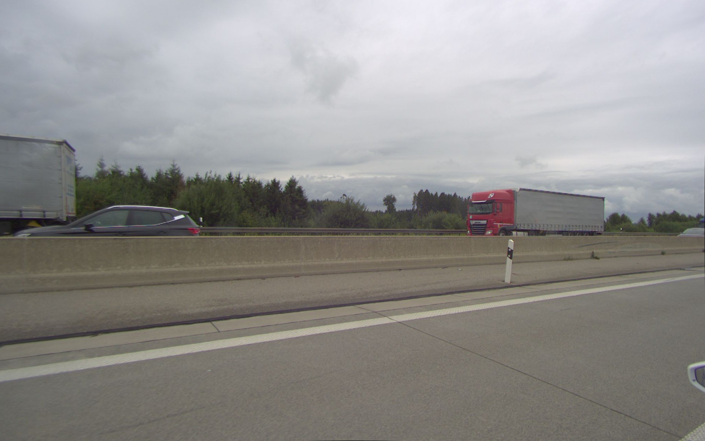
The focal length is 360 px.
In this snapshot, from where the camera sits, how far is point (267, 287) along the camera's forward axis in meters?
7.28

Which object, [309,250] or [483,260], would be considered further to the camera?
[483,260]

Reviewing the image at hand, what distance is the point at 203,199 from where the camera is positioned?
40923mm

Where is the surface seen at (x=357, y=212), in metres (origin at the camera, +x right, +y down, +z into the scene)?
(0.33, -1.47, 52.40)

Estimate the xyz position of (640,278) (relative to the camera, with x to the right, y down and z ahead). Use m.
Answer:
(8.22, 1.53, 10.44)

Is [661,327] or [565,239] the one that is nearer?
[661,327]

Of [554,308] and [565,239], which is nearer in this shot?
[554,308]

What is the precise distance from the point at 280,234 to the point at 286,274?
887mm

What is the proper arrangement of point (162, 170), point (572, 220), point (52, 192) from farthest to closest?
point (162, 170)
point (572, 220)
point (52, 192)

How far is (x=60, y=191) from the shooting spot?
13.7 meters

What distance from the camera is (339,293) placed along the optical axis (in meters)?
7.12

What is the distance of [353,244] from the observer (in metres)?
9.42

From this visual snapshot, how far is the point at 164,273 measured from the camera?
7.09 m

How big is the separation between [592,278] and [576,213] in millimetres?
26587

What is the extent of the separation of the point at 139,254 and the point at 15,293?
1818 millimetres

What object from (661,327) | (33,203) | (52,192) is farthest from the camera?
(52,192)

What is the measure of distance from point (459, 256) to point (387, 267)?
2.85 m

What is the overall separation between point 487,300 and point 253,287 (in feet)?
15.1

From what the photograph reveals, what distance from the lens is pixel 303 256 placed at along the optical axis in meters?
8.70

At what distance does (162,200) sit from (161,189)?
185 inches

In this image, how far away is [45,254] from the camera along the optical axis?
6.26 meters

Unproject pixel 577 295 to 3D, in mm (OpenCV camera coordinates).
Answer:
(4734, 1479, 7709)

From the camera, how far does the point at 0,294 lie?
19.1 ft
